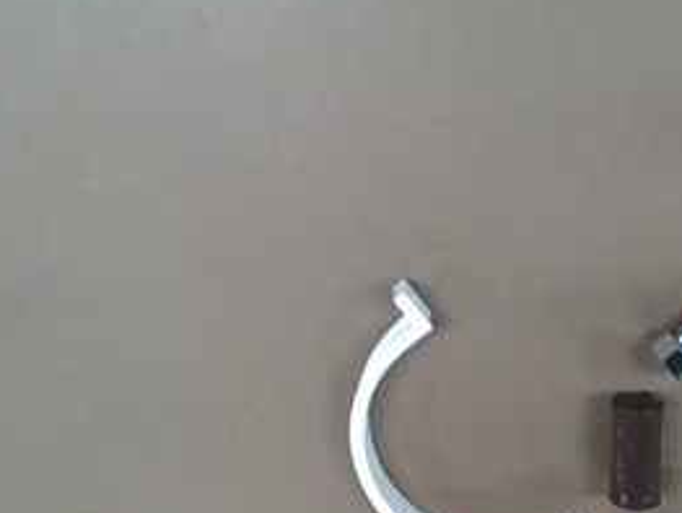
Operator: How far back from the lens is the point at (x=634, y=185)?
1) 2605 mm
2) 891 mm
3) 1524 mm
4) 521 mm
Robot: 4
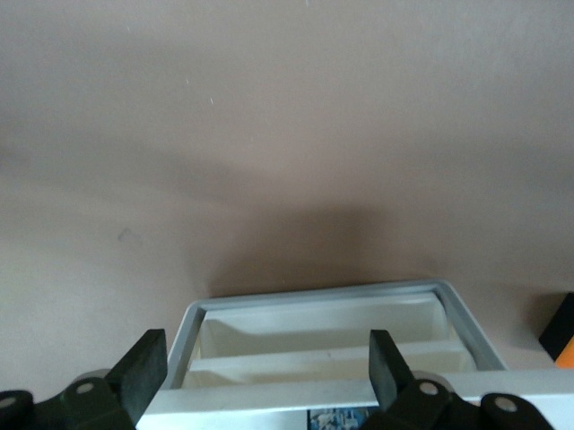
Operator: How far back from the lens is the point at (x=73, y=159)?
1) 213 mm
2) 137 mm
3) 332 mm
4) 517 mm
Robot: 3
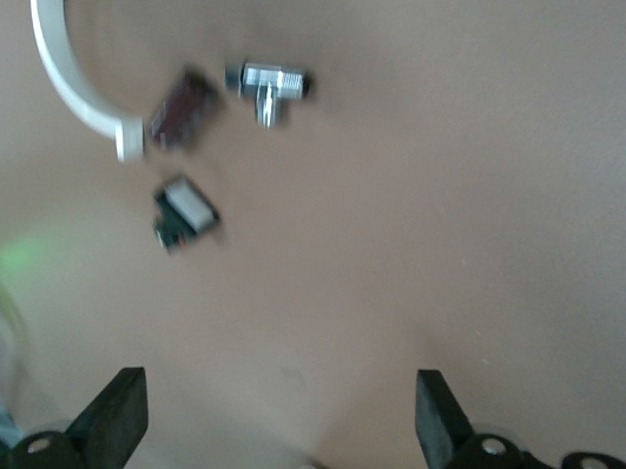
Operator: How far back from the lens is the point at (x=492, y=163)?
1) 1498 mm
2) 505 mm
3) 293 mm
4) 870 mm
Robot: 3
